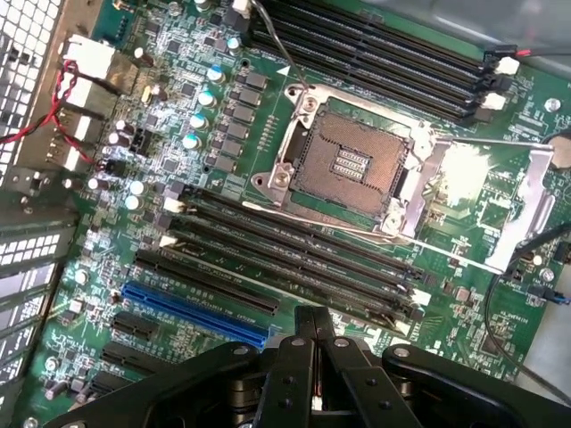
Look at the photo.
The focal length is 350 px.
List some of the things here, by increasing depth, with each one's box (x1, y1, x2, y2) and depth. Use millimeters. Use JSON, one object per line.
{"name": "black cable", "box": [517, 46, 571, 57], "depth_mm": 187}
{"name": "green motherboard", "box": [13, 0, 571, 426], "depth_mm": 209}

